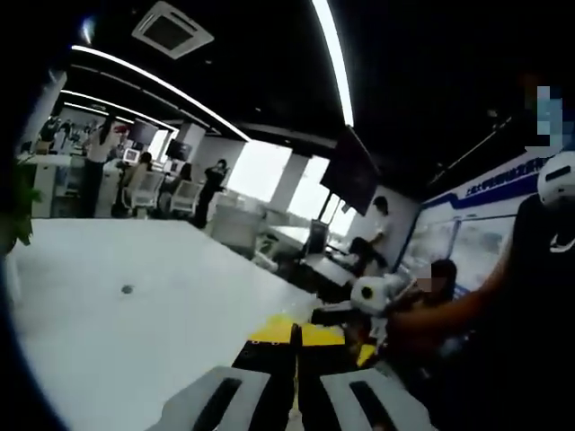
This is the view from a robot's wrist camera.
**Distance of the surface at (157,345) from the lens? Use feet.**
The image puts the surface at (157,345) at a depth of 0.9 feet.

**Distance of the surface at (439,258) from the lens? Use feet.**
The image puts the surface at (439,258) at a depth of 6.9 feet.

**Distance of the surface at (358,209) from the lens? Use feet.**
The image puts the surface at (358,209) at a depth of 3.9 feet.

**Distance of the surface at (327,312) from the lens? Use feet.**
The image puts the surface at (327,312) at a depth of 1.1 feet.

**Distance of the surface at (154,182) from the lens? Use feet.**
The image puts the surface at (154,182) at a depth of 7.2 feet.

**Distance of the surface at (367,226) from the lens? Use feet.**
The image puts the surface at (367,226) at a depth of 14.3 feet.

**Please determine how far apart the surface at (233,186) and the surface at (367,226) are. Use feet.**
The vector from the surface at (233,186) to the surface at (367,226) has a length of 13.2 feet.

